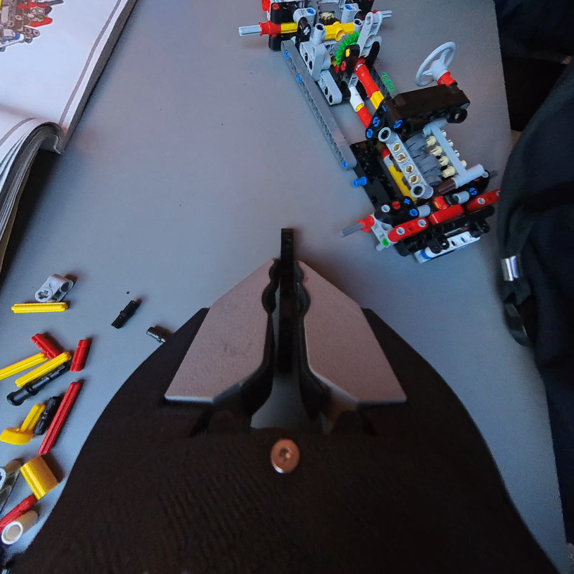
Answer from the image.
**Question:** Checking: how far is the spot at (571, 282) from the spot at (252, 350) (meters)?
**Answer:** roughly 0.193 meters

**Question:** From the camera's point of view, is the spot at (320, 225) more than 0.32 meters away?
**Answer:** nope

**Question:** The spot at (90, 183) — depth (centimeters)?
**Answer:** roughly 15.1 centimeters

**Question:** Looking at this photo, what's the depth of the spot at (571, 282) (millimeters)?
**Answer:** roughly 144 millimeters

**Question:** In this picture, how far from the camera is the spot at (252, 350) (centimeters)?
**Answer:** roughly 7.8 centimeters

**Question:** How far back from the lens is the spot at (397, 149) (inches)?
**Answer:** roughly 6.0 inches

